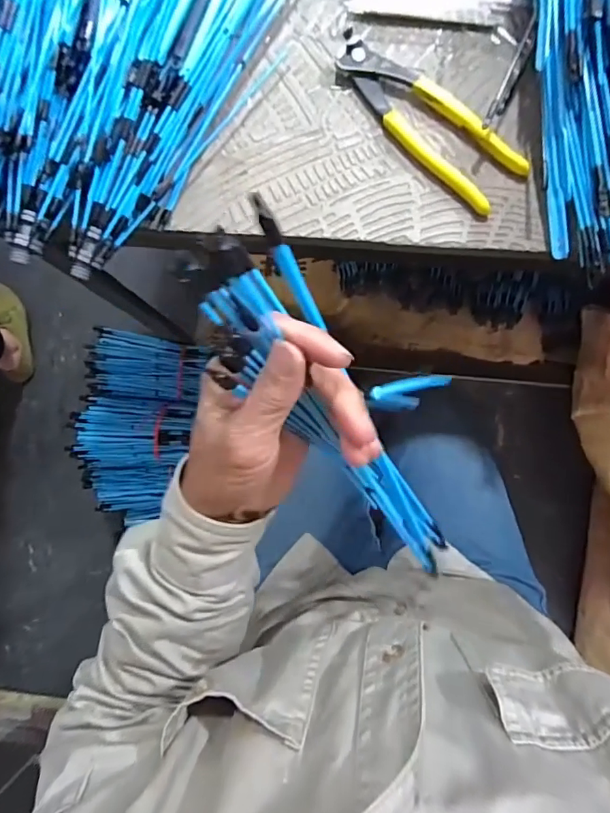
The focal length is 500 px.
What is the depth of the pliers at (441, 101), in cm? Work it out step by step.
Edge pixels: (349, 27), (517, 177)
Actual size across the line of sight: about 17.0 cm
Apparent size = sqrt((517 - 349)^2 + (177 - 27)^2) = 225 px
Distance = focal length * actual size / apparent size = 500 * 17.0 / 225 = 37.8 cm
